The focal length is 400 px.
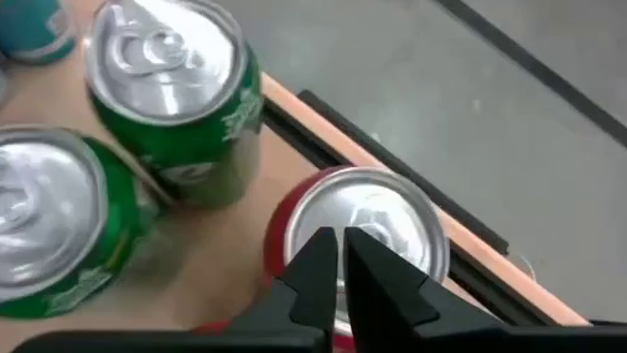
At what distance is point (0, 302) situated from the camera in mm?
113

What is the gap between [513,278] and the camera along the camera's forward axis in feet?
0.98

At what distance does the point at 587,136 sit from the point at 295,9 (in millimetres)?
1057

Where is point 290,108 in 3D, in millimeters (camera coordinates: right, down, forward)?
(-17, -51, 301)

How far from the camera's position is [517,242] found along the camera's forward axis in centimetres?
118.6

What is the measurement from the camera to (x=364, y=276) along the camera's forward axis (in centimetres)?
8.3

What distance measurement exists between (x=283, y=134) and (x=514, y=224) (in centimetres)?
112.9

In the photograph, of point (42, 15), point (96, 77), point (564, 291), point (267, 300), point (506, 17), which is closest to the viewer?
point (267, 300)

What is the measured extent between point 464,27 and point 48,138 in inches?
58.75

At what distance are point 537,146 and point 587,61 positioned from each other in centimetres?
43.5

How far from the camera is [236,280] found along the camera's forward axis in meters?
0.24

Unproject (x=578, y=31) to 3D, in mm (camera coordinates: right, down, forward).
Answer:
(968, -530, 1474)

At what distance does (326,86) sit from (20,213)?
1173 millimetres

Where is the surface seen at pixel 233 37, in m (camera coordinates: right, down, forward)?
(-0.028, -0.049, 0.141)

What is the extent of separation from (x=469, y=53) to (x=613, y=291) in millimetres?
856

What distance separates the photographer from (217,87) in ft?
0.45

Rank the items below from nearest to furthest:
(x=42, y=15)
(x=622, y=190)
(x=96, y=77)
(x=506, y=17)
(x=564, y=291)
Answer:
1. (x=96, y=77)
2. (x=42, y=15)
3. (x=564, y=291)
4. (x=622, y=190)
5. (x=506, y=17)

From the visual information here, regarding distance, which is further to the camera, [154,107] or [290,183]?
[290,183]

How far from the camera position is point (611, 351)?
0.116ft

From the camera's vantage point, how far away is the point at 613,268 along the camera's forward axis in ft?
3.97

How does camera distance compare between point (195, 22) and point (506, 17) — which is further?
point (506, 17)

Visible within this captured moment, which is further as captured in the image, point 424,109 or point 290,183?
point 424,109

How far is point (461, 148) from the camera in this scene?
125.5cm
